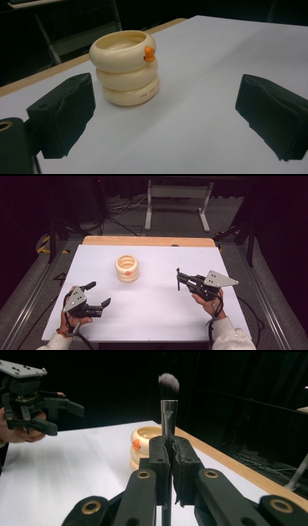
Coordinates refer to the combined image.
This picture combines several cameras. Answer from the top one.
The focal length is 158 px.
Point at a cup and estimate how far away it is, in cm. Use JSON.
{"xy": [125, 68], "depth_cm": 21.6}
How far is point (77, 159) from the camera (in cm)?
19.5
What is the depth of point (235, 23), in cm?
55.4
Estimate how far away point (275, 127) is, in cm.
6.9
